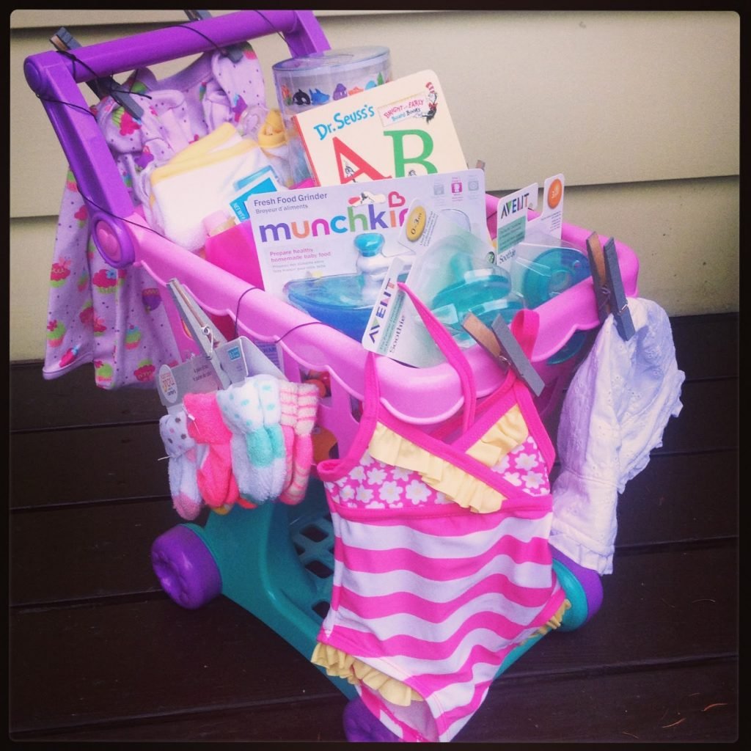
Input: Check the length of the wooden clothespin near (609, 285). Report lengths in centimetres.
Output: Measured along its longest side, the wooden clothespin near (609, 285) is about 7.8 centimetres.
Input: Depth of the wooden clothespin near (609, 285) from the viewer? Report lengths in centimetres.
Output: The wooden clothespin near (609, 285) lies at roughly 91.0 centimetres from the camera.
